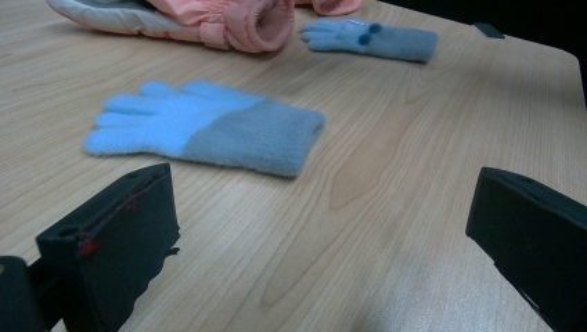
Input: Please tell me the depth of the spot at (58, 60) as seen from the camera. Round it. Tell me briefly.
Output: Around 0.24 m.
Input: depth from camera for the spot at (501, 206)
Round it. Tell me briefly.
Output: I'd say 0.08 m.
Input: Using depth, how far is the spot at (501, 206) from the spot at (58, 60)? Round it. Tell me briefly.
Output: About 0.31 m apart.
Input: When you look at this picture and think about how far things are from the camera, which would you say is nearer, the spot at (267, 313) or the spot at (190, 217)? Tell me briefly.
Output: The nearer one is the spot at (267, 313).
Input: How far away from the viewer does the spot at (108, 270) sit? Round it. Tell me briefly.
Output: I'd estimate 0.06 m.
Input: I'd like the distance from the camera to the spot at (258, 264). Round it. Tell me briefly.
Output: The spot at (258, 264) sits about 0.13 m away.
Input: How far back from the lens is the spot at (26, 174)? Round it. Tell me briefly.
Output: Approximately 0.15 m.
